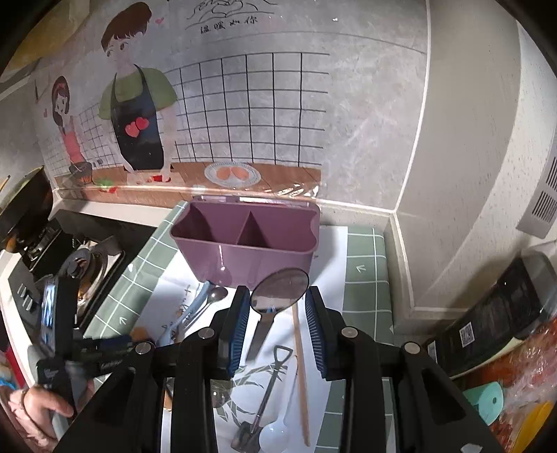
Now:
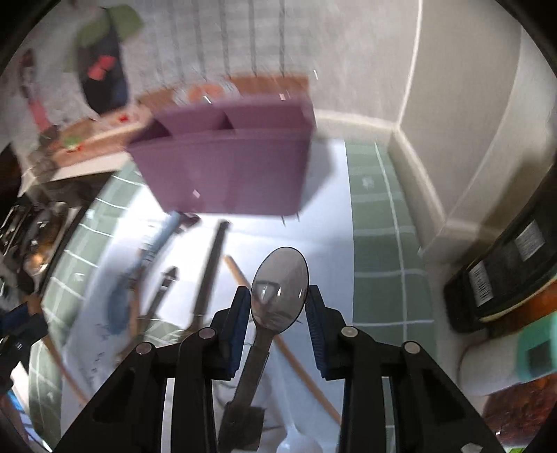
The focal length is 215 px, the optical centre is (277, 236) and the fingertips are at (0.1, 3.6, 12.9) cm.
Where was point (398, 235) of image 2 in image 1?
[376, 314]
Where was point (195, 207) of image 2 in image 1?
[222, 280]
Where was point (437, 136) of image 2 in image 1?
[422, 230]
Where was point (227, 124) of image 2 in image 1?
[252, 220]
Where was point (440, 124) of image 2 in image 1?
[426, 219]
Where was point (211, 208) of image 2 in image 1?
[236, 282]
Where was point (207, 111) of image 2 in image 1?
[236, 208]
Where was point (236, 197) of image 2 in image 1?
[257, 279]
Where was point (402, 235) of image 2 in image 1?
[379, 314]
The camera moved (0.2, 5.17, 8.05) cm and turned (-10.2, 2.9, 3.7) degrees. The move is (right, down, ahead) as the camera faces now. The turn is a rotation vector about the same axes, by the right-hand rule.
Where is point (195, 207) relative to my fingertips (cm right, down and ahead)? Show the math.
In image 1: (222, 280)
Lens distortion: too large to triangulate
Depth ≈ 23.1 cm
Right of the camera ≈ -9.4 cm
Down from the camera ≈ -3.3 cm
From the fingertips = (right, down, depth) - fingertips = (-9.4, -3.3, 23.1) - (0.1, 3.6, 12.9) = (-9.5, -6.9, 10.2) cm
Between the fingers? no
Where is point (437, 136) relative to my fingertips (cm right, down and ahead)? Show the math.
In image 1: (422, 230)
Lens distortion: too large to triangulate
Depth ≈ 16.8 cm
Right of the camera ≈ 17.7 cm
Down from the camera ≈ -11.1 cm
From the fingertips = (right, down, depth) - fingertips = (17.7, -11.1, 16.8) - (0.1, 3.6, 12.9) = (17.6, -14.7, 3.9) cm
Between the fingers? no
